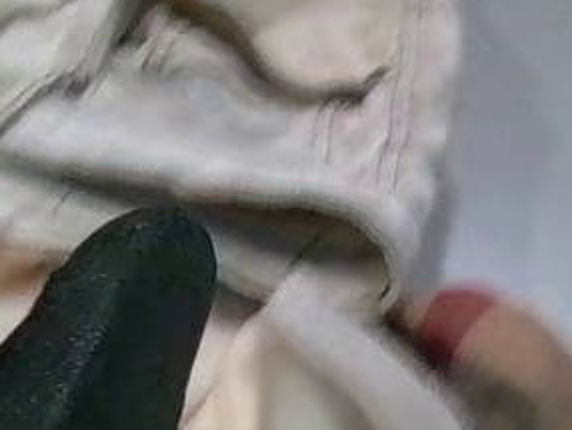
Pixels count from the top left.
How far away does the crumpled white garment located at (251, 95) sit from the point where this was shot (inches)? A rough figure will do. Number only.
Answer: 12
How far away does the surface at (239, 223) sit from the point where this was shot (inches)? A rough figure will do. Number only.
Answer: 9
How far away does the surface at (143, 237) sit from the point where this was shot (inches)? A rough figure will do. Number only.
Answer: 4
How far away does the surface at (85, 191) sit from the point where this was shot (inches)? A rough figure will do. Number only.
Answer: 10
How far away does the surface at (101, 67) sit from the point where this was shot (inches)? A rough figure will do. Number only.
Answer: 11
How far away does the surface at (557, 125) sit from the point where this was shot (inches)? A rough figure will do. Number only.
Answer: 15
